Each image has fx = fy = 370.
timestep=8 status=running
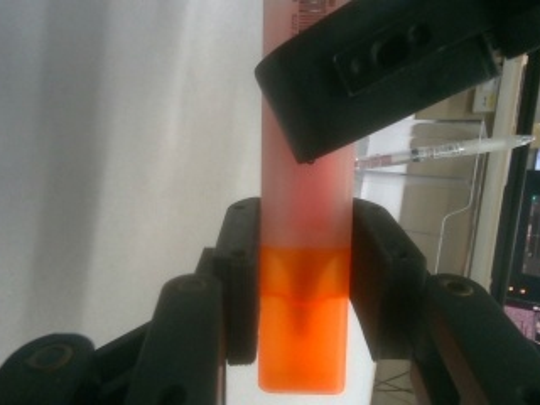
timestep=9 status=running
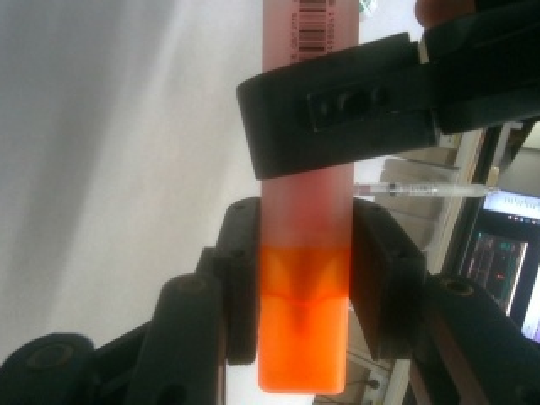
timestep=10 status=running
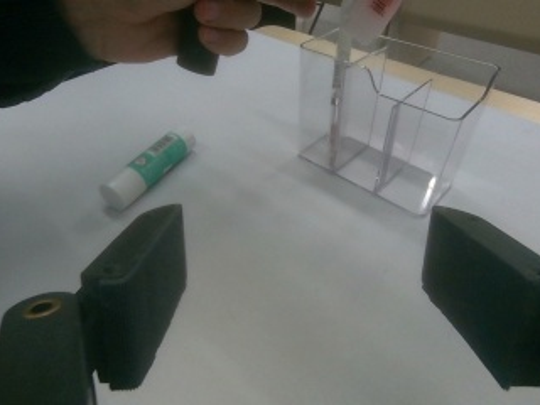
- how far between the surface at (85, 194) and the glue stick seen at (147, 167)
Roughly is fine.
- 6 centimeters
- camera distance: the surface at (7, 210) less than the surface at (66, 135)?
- Yes
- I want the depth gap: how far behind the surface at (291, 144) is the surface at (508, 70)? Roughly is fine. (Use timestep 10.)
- 168 centimeters
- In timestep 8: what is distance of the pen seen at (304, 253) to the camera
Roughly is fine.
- 8 centimeters
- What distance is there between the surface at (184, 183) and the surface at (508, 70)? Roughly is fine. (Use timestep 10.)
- 234 centimeters
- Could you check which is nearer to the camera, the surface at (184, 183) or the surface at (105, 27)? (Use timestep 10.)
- The surface at (105, 27)
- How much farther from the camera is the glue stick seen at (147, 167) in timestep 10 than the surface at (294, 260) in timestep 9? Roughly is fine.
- 22 centimeters
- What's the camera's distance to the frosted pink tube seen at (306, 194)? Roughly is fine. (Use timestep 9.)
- 8 centimeters
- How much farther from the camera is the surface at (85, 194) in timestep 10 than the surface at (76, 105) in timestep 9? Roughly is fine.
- 19 centimeters
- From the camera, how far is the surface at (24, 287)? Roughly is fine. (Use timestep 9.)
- 12 centimeters
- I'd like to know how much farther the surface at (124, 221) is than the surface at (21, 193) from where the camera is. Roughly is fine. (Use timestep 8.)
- 3 centimeters
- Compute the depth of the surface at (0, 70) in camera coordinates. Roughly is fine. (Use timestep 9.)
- 10 centimeters
